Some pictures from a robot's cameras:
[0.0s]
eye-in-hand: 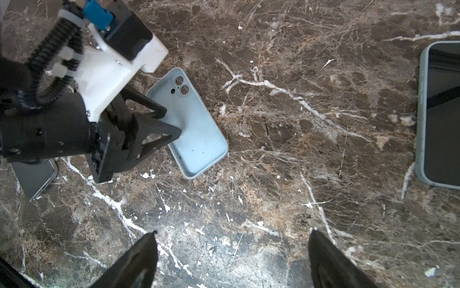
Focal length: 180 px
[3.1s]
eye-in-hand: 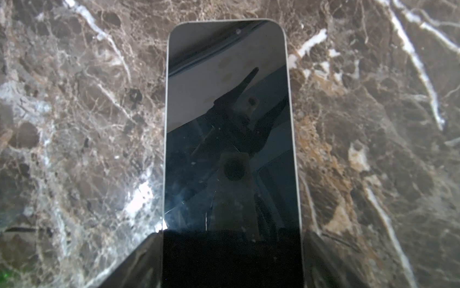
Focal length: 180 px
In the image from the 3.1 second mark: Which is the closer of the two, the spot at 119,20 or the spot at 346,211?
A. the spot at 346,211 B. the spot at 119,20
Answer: A
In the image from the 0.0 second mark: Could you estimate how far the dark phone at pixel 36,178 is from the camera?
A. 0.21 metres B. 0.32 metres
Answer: B
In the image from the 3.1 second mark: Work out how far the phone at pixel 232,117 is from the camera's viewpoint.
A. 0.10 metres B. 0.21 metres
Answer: A
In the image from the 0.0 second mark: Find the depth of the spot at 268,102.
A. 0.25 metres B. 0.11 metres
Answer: A
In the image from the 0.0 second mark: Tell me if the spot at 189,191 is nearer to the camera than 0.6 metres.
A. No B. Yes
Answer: B
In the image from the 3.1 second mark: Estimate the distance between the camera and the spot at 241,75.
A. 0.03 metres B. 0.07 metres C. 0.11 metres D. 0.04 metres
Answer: C
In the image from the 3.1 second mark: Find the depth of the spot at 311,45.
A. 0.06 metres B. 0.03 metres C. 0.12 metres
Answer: C
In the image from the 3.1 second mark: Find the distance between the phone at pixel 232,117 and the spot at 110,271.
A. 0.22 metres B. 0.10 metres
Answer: B
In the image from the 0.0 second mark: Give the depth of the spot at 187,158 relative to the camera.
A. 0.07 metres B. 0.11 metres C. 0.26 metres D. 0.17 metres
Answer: C
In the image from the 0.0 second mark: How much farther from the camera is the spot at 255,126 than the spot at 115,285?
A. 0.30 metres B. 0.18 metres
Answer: B
